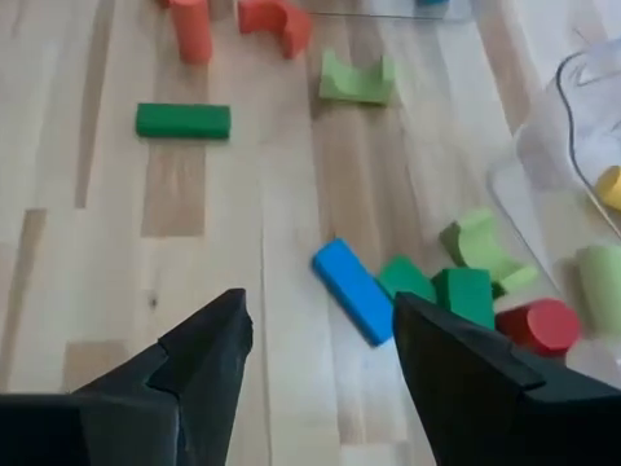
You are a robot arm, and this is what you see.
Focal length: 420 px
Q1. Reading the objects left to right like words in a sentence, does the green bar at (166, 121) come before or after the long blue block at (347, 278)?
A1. before

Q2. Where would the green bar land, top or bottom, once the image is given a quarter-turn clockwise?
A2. top

